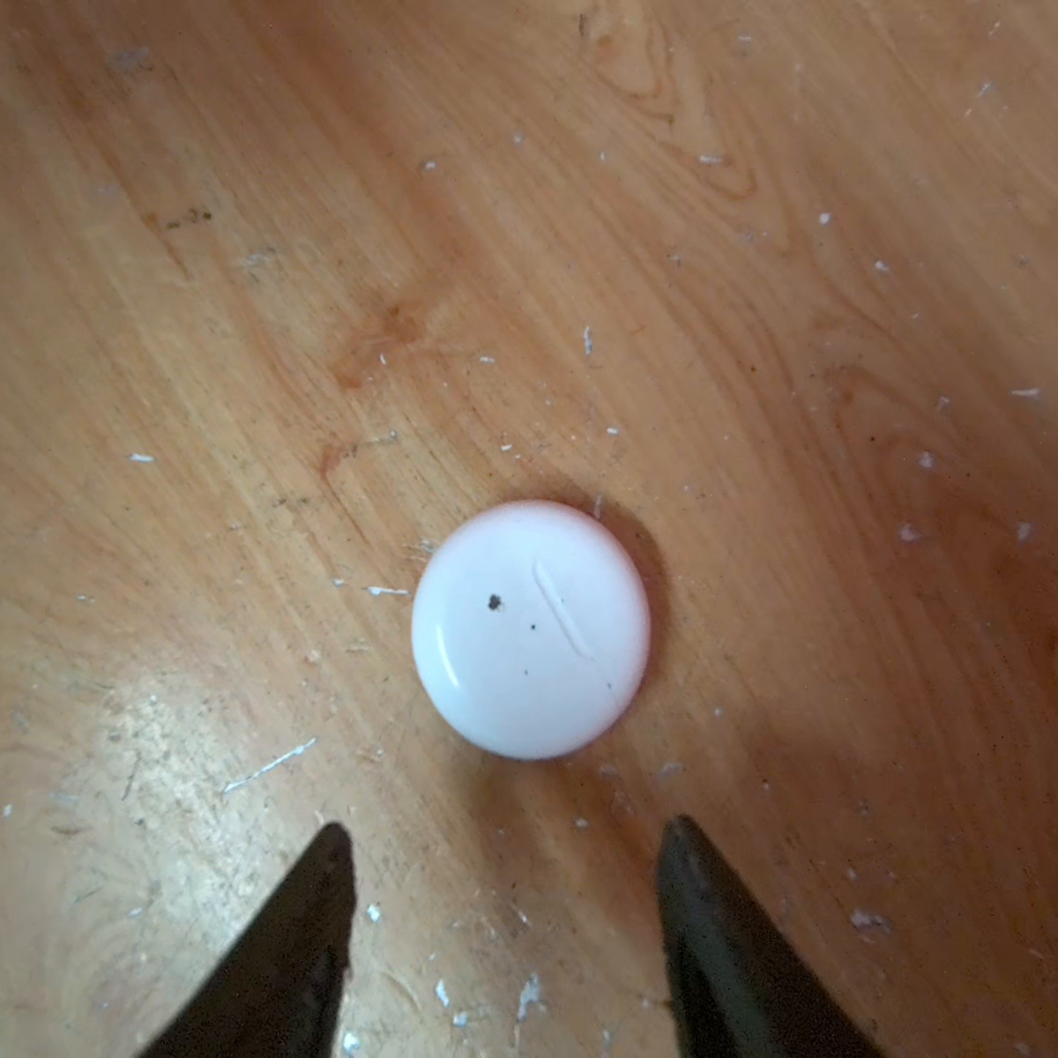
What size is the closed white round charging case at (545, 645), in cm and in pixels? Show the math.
Real span ≈ 4.9 cm
Endpoints: (448, 537), (615, 723)
Apparent span = sqrt((615 - 448)^2 + (723 - 537)^2) = 250 px
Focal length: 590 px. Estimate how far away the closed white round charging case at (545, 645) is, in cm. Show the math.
Depth = focal length * real span / apparent span = 590 * 4.9 / 250 = 11.6 cm
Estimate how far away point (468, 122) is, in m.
0.159
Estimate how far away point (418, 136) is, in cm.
15.9
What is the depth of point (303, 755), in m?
0.133
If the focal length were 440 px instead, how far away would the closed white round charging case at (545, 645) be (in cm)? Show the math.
Depth = focal length * real span / apparent span = 440 * 4.9 / 250 = 8.6 cm
